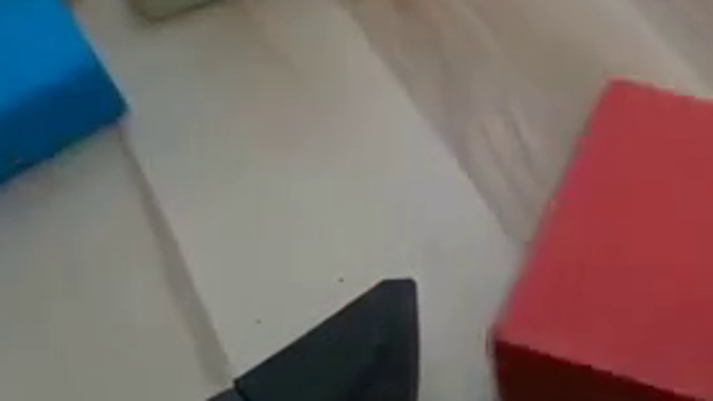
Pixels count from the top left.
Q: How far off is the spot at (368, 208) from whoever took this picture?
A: 133 mm.
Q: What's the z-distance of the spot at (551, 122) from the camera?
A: 135 mm.
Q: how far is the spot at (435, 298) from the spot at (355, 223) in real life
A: 18 mm.
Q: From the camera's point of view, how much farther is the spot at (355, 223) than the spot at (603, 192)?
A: 23 mm.
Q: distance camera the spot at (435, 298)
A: 123 mm.
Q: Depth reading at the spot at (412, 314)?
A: 104 mm.
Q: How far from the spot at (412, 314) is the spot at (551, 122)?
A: 48 mm.
